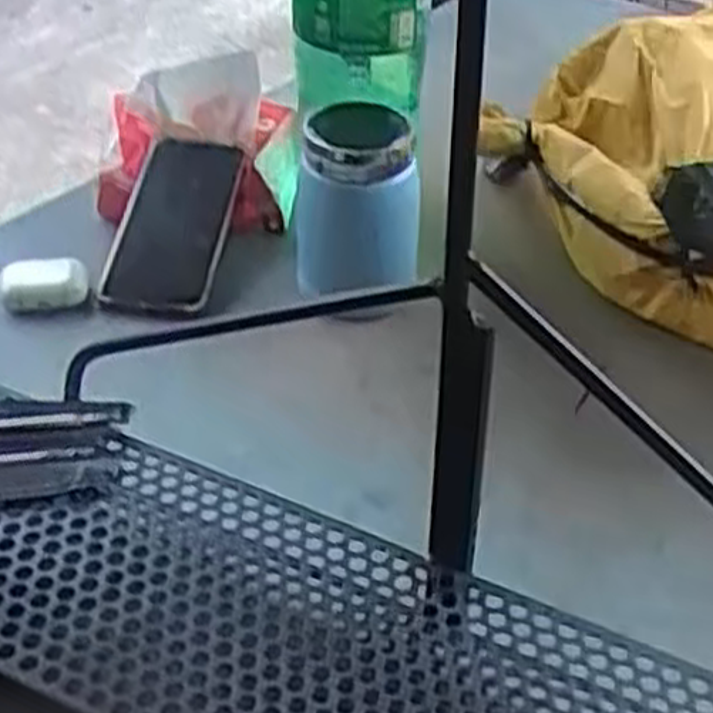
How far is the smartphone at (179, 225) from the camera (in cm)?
82.8
